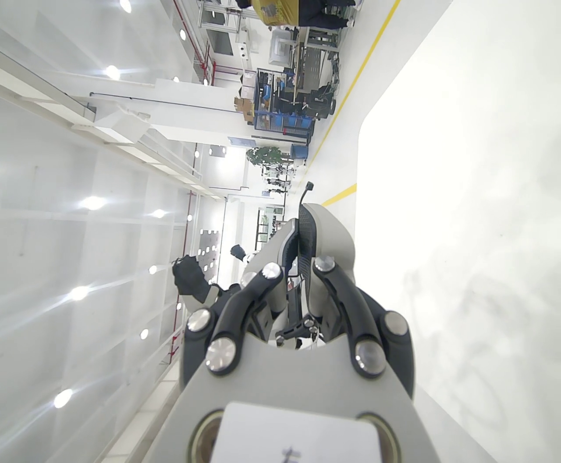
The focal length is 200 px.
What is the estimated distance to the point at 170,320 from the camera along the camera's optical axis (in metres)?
6.25

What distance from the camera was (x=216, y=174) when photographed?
23.854ft

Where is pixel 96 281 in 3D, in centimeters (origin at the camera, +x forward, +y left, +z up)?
(404.5, 415.2, -133.9)

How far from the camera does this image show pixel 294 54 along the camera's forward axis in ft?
11.55

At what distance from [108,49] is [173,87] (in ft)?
4.24

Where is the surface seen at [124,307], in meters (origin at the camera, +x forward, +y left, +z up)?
(4.614, 4.083, -2.148)

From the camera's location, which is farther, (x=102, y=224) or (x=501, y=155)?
(x=102, y=224)

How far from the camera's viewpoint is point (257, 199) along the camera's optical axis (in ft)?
24.00

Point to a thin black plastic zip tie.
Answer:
(310, 186)

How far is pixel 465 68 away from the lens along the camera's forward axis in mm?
271

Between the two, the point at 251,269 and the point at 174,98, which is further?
the point at 174,98

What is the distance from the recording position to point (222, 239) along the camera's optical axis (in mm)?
7112

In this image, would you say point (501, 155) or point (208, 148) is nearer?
point (501, 155)

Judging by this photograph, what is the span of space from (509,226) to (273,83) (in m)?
5.17

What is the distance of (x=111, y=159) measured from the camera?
14.691ft

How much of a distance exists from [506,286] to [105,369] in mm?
6709

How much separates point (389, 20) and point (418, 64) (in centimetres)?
223.6

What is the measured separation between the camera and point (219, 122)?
5.01 metres
